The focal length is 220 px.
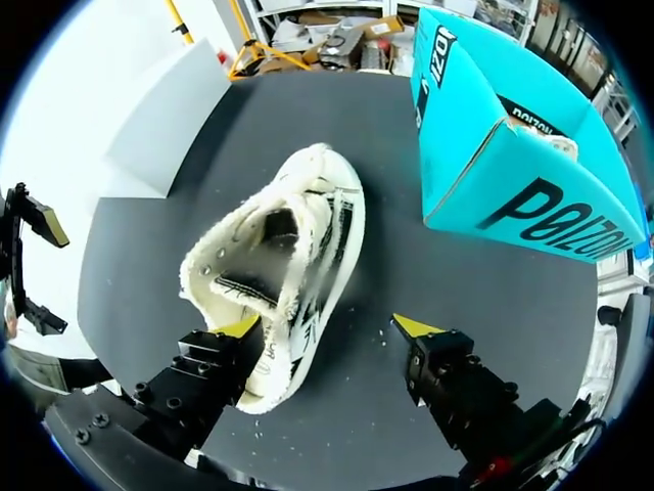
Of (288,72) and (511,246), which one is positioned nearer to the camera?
(511,246)

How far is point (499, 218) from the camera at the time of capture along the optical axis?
0.486ft

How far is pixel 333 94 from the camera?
0.288 meters

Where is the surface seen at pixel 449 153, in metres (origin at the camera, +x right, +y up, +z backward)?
(0.096, 0.070, -0.141)

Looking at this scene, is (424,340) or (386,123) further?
(386,123)

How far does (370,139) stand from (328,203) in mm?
148

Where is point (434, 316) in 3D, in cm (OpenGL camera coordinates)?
(10.6, -7.3, -18.6)

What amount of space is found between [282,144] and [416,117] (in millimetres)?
193

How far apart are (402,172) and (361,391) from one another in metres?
0.242

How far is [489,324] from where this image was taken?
6.79 inches

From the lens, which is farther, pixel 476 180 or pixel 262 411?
pixel 262 411

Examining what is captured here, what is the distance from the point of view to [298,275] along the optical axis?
120 mm

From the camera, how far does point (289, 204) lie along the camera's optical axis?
0.143m

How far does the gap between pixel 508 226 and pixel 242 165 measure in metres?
0.327

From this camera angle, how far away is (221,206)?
0.832 ft

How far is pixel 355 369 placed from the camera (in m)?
0.182

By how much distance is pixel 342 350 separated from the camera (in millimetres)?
189
